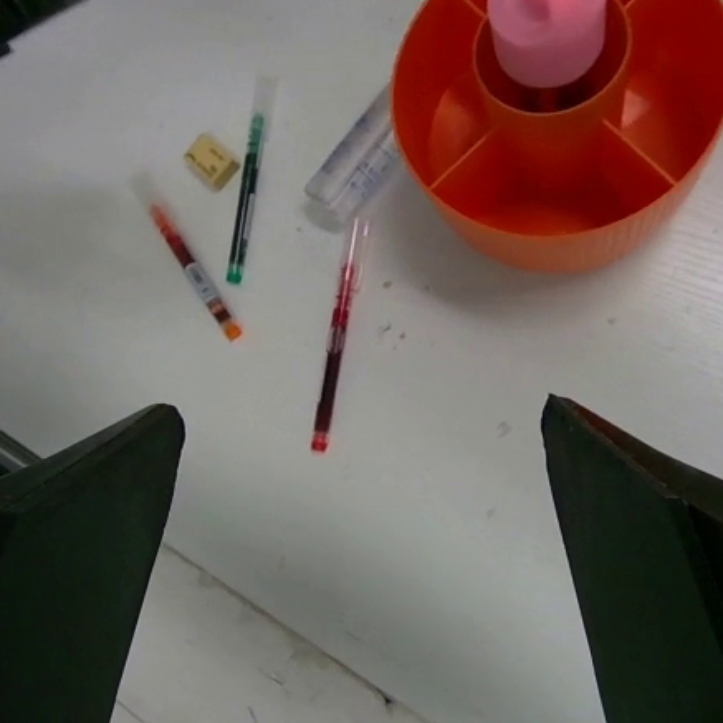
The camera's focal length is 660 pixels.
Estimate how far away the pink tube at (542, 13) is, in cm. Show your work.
Physical size ~ 4.2 cm
Edge pixels: (488, 10), (606, 18)
Apparent size = sqrt((606 - 488)**2 + (18 - 10)**2) = 118 px
Distance = focal length * physical size / apparent size = 660 * 4.2 / 118 = 23.5 cm
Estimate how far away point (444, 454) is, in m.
0.37
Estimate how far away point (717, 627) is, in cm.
7.2
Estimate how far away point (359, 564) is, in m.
0.37
